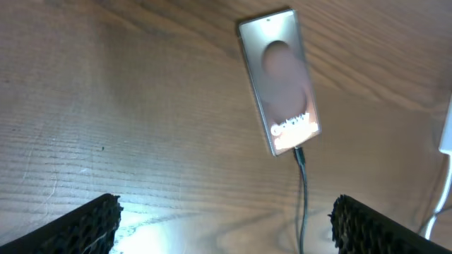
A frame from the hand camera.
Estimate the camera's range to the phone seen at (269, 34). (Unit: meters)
0.256 m
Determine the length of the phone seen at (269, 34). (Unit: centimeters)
15.9 cm
